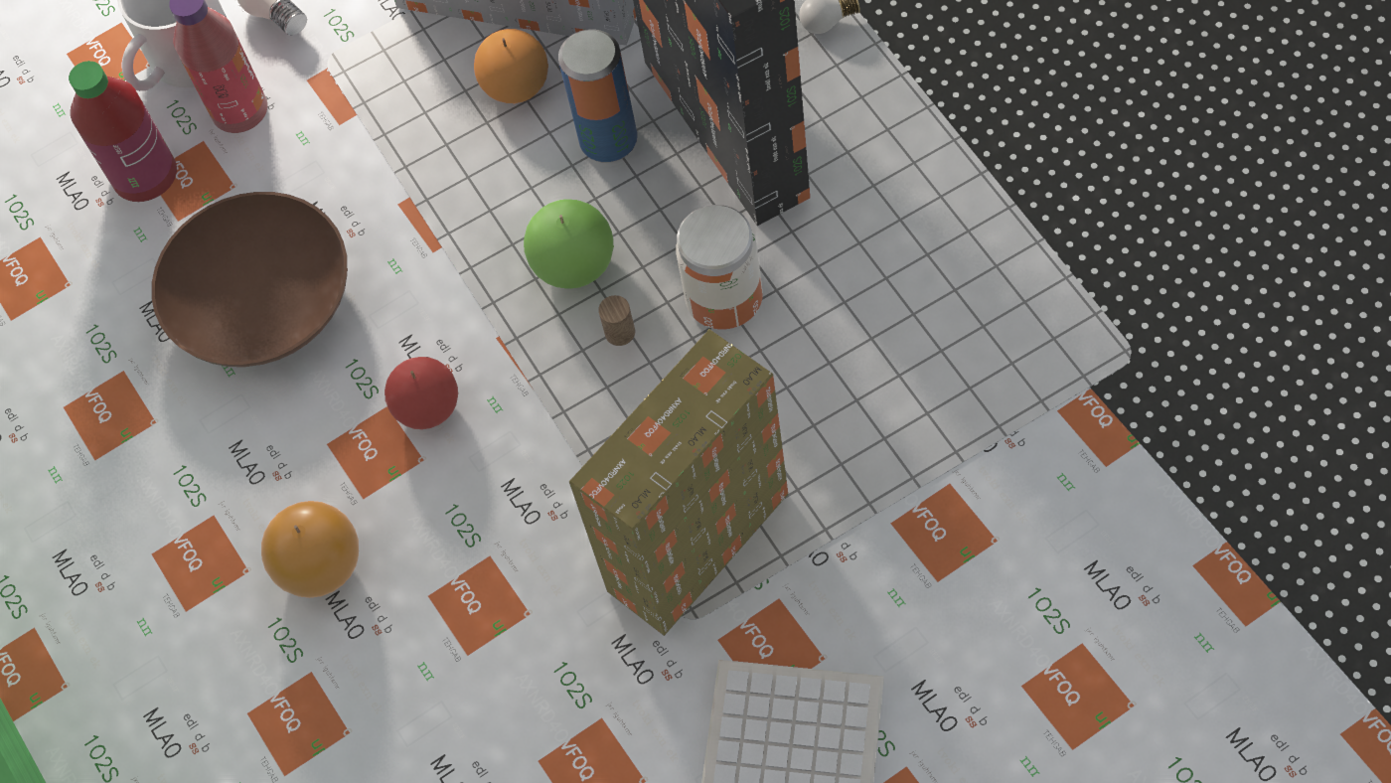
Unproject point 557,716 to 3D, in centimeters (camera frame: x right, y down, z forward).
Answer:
(-10.8, 25.6, 166.7)

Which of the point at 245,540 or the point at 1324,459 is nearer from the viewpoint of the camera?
the point at 245,540

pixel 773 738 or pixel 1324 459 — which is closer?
pixel 773 738

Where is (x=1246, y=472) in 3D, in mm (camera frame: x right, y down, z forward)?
(706, 104, 2710)

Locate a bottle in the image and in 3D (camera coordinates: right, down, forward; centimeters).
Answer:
(218, 67), at (-42.0, -28.6, 186.3)

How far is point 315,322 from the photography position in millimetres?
1836

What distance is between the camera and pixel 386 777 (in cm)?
165.7

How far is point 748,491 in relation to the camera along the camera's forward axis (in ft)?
5.410

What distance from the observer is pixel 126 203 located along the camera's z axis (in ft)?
6.320

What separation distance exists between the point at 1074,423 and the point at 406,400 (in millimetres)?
551

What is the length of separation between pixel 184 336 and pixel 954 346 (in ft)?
2.169

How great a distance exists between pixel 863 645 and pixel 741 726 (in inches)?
4.71

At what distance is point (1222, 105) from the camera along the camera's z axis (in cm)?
296.3

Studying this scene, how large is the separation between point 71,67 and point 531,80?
458 millimetres

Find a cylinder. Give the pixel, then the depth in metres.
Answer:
(616, 320), 1.775 metres

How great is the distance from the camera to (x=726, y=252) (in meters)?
1.721

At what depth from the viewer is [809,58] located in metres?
1.929

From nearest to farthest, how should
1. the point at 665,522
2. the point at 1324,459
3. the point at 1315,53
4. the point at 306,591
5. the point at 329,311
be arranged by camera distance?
1. the point at 665,522
2. the point at 306,591
3. the point at 329,311
4. the point at 1324,459
5. the point at 1315,53

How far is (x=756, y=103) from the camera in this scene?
5.565 ft
